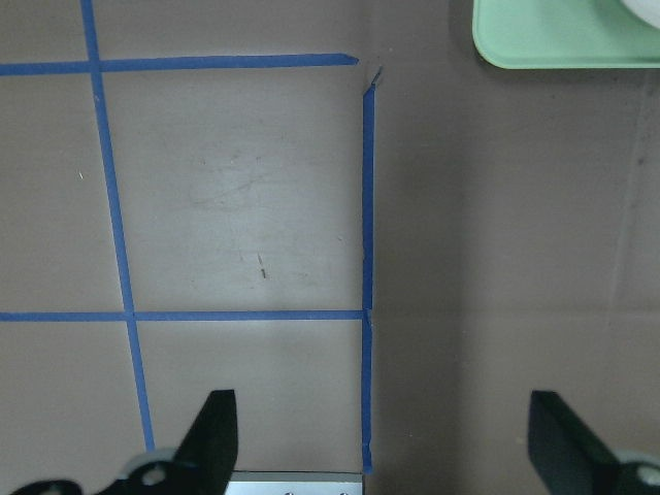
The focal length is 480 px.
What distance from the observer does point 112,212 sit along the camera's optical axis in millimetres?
466

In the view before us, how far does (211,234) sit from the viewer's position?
18.48 inches

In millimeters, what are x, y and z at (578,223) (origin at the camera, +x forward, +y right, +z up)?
(457, 227, 22)

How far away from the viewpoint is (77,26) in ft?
1.37

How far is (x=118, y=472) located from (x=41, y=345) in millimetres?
171

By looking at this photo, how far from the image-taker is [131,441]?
0.54 metres

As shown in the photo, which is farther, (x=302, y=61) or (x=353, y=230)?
(x=353, y=230)

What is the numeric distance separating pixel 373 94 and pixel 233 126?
0.426 feet

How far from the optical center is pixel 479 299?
48.3cm

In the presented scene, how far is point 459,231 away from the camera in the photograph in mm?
463

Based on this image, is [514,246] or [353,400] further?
[353,400]

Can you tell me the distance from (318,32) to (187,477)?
1.298 ft

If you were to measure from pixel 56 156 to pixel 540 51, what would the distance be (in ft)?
1.47

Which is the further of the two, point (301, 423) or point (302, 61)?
point (301, 423)

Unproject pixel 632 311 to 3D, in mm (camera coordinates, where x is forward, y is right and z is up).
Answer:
(482, 295, -65)

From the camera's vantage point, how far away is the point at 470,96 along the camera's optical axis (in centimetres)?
42.7

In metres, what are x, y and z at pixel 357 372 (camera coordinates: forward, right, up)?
(0.510, 0.020, -0.133)

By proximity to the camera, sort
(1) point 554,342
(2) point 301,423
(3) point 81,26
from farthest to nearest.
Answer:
(2) point 301,423
(1) point 554,342
(3) point 81,26

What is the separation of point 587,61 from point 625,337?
276 mm

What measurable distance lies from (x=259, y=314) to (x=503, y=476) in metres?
0.33

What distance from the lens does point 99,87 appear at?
0.43 meters

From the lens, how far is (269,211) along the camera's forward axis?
1.514ft

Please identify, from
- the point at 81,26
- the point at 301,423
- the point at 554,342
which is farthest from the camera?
the point at 301,423
